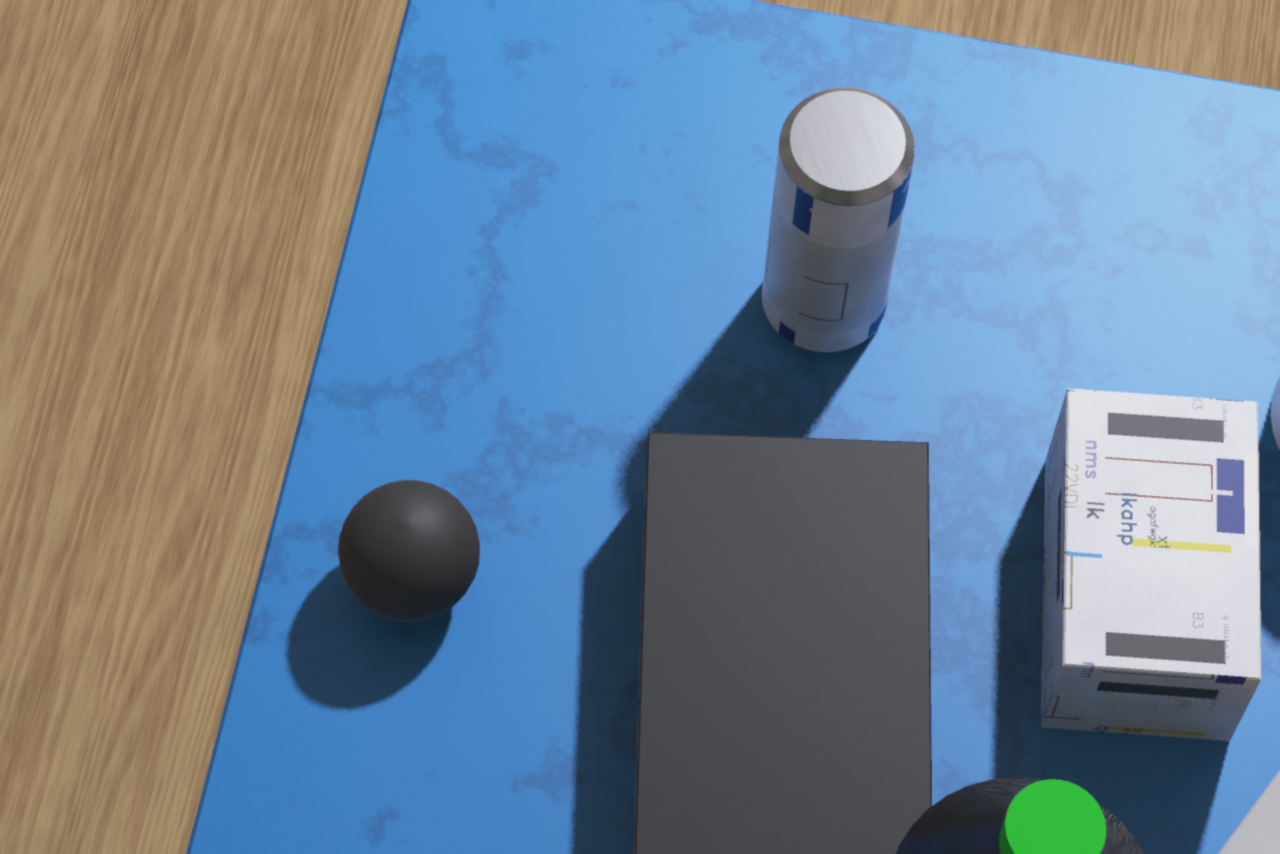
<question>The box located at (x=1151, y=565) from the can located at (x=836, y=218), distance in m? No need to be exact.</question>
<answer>Somewhere around 0.2 metres.</answer>
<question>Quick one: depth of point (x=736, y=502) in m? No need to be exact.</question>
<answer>1.3 metres, roughly.</answer>
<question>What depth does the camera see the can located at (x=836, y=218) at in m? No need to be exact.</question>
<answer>1.3 metres or so.</answer>
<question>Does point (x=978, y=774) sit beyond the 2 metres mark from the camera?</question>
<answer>no</answer>
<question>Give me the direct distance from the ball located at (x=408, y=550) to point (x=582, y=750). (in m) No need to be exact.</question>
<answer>Close to 0.1 metres.</answer>
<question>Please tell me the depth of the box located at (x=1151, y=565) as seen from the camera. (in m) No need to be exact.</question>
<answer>1.3 metres.</answer>
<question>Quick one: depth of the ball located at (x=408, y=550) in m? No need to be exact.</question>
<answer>I'd estimate 1.3 metres.</answer>
